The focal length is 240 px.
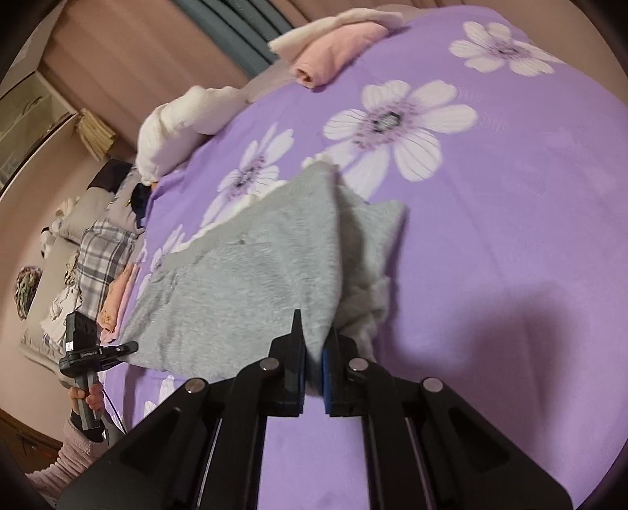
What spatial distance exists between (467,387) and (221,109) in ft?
2.27

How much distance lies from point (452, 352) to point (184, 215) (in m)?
0.66

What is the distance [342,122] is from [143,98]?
159.5 cm

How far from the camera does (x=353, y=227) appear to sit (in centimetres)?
19.2

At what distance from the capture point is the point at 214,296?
0.24m

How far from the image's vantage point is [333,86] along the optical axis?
0.38 metres

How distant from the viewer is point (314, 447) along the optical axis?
0.13 m

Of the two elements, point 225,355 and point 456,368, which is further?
point 225,355

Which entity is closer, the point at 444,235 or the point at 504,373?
the point at 504,373

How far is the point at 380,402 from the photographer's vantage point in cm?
6.1

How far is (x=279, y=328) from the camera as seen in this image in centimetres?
17.2

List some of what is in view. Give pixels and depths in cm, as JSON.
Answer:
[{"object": "sheet", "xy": [510, 255], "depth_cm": 12.1}, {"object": "garment", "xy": [255, 274], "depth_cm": 21.8}]

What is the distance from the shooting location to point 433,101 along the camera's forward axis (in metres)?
0.24

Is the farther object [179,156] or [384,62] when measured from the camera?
[179,156]

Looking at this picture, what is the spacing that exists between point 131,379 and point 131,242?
0.87 m

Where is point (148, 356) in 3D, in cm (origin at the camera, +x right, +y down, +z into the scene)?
(-24.8, 14.9, 27.3)

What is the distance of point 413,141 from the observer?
22.7 cm

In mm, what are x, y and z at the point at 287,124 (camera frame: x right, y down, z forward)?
(-55, -264, 431)
